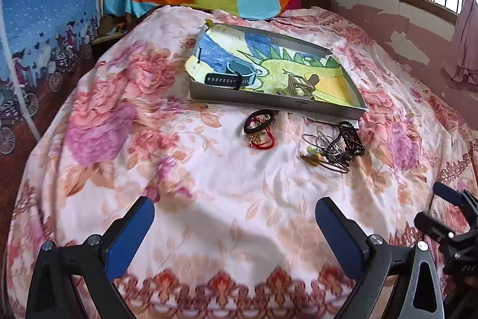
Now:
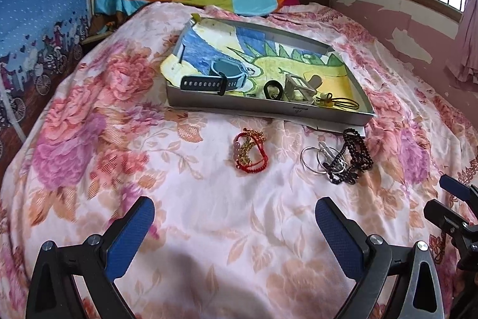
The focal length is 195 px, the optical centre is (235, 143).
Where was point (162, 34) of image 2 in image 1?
[179, 37]
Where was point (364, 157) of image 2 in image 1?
[357, 145]
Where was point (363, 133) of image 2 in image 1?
[357, 126]
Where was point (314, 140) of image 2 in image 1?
[313, 129]
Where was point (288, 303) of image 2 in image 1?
[296, 250]
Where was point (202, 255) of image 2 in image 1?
[226, 211]
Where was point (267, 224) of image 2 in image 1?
[276, 191]
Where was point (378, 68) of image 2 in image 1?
[376, 70]
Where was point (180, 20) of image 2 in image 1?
[193, 25]
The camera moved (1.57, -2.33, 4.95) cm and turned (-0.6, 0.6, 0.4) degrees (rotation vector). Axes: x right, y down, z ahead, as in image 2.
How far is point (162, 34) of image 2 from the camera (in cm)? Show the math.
Match in image 1: (179, 37)
Lens distortion: too large to triangulate
Estimated depth ≈ 35.1 cm
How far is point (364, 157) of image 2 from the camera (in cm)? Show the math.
Match in image 1: (357, 145)
Lens distortion: too large to triangulate
Estimated depth ≈ 25.8 cm
